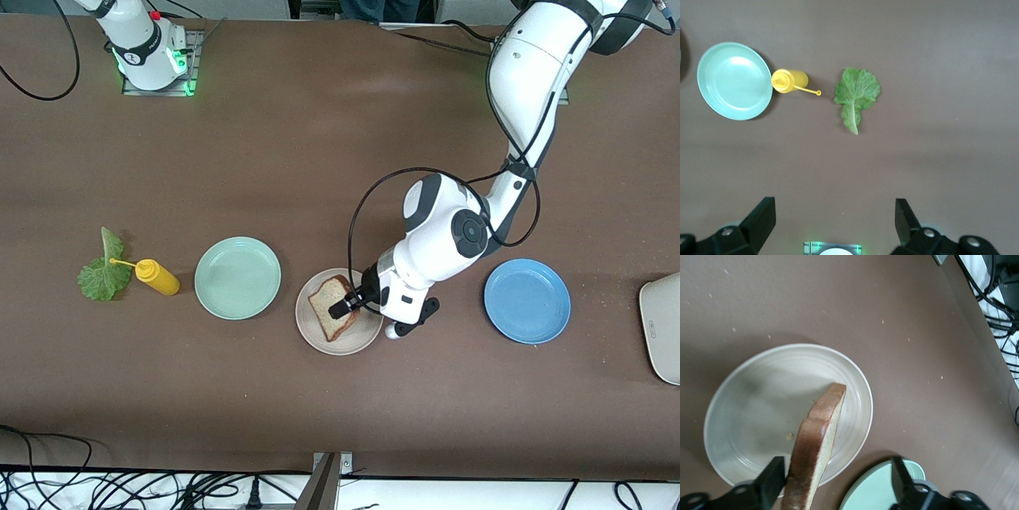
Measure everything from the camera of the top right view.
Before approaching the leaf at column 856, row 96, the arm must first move 1.1 inches right and 4.0 inches up.
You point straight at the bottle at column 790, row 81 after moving 4.3 inches left and 4.9 inches up.
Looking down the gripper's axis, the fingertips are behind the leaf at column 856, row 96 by 15.5 inches.
